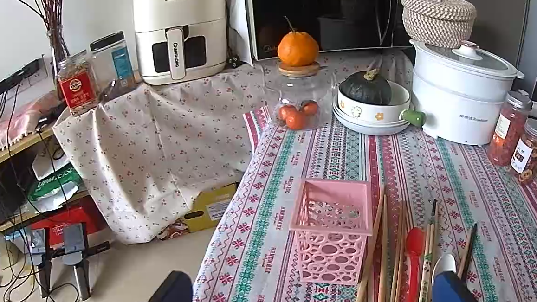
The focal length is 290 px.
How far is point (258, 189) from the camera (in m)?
0.440
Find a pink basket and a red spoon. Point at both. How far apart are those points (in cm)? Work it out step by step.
Pink basket: at (333, 214), depth ≈ 33.5 cm
Red spoon: at (415, 239), depth ≈ 35.8 cm
Gap in the image plane ≈ 11.9 cm
Depth gap = 35.8 - 33.5 = 2.3 cm
Straight-line distance = √(gap in the image plane² + depth gap²) = √(11.9² + 2.3²) = 12.1 cm
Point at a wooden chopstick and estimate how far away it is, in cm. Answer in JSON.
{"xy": [366, 277], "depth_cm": 32.0}
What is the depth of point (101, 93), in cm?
52.6
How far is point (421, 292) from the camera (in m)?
0.294
